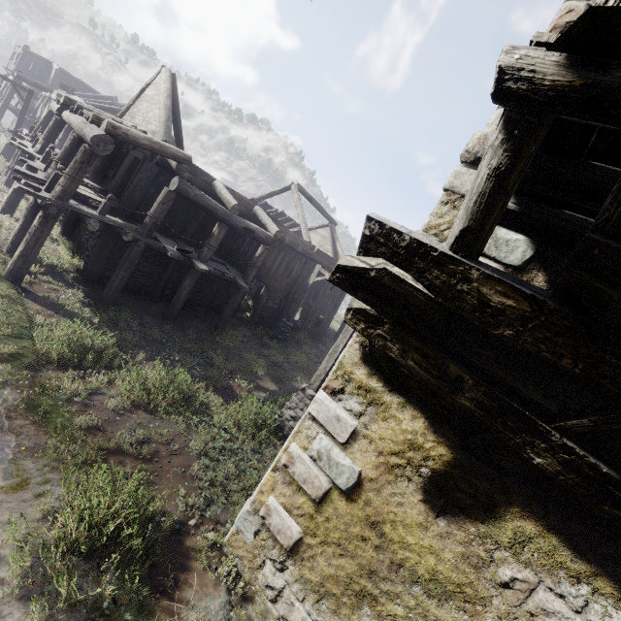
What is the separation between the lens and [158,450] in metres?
6.07

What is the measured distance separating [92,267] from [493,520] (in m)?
13.8

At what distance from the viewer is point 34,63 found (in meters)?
35.4

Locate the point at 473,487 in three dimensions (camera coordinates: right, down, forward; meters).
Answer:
(1.76, 1.91, 3.35)

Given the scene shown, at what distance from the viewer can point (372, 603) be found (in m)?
3.71

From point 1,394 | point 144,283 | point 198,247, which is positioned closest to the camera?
point 1,394

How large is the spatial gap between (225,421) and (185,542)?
143 inches

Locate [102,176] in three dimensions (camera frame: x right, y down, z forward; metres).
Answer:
(-9.55, -6.16, 14.24)

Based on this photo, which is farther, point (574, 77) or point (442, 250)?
point (442, 250)

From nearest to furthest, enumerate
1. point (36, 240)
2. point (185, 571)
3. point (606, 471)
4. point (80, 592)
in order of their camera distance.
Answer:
point (606, 471), point (80, 592), point (185, 571), point (36, 240)

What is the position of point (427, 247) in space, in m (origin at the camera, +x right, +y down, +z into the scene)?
(1.03, -0.55, 2.72)

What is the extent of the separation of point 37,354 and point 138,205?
712 cm

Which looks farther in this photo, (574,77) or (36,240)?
(36,240)

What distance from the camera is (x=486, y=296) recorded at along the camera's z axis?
2537mm

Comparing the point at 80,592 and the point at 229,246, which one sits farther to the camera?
the point at 229,246

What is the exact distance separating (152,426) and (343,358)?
4850mm

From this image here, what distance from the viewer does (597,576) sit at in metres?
2.82

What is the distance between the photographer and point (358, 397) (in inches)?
161

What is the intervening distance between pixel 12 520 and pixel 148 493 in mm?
1535

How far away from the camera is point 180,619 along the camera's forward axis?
3803 millimetres

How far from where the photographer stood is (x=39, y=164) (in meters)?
11.6

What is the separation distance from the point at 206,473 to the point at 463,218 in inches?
247

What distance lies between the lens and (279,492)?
4.48 m
